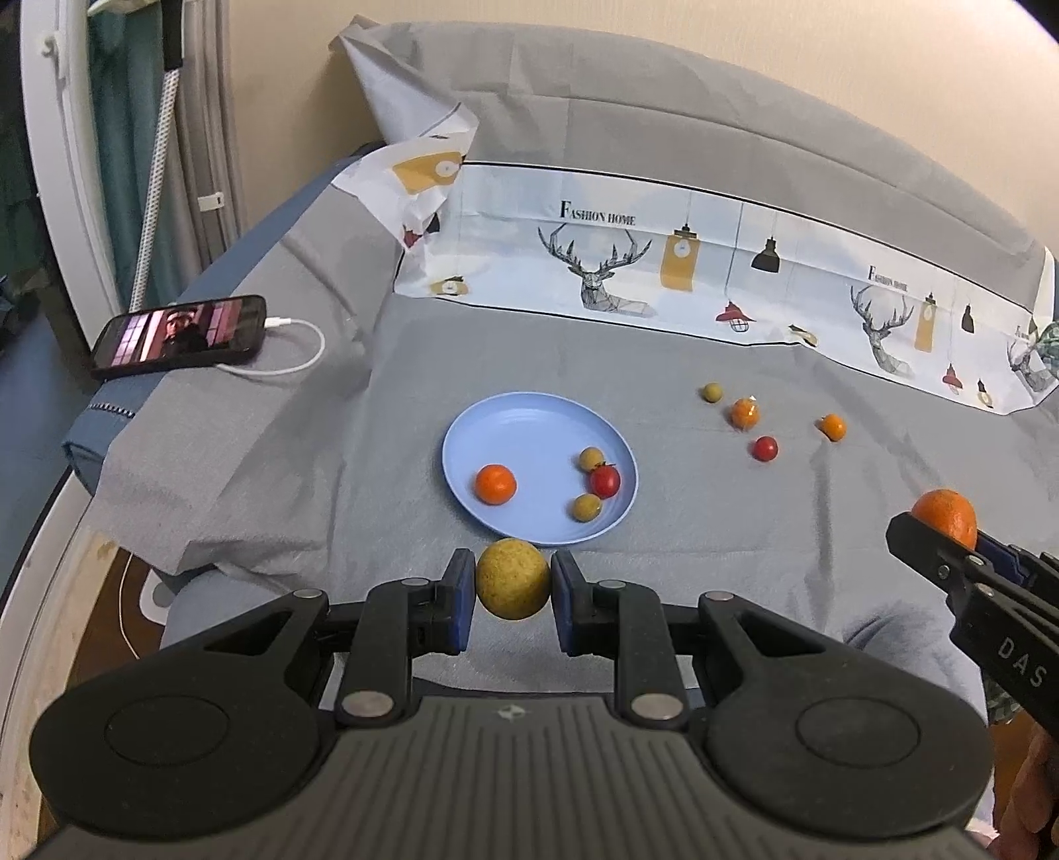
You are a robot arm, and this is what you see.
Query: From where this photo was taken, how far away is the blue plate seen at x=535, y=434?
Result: 53.1 centimetres
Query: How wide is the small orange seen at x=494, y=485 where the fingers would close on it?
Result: 3.8 centimetres
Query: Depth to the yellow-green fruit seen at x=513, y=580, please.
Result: 12.5 centimetres
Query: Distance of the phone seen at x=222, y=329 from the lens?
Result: 33.5 centimetres
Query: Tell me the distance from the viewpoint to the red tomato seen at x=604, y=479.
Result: 47.8 centimetres
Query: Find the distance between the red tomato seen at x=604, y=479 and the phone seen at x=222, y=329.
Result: 37.3 centimetres
